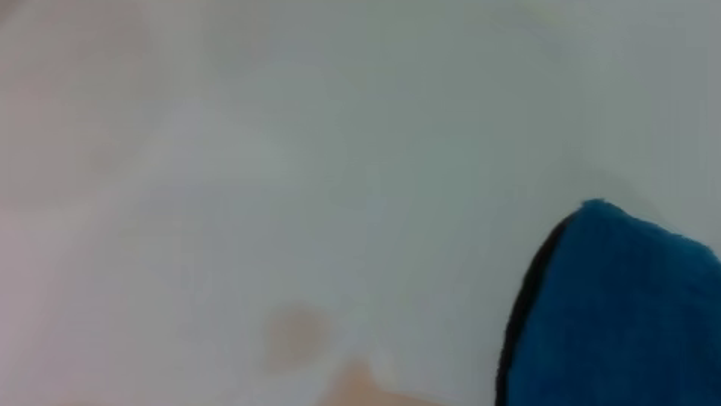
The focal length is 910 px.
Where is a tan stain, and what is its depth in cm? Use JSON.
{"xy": [297, 331], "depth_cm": 23.4}
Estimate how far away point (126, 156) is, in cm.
23.5
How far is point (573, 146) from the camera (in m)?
0.251
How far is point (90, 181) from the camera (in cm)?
23.3
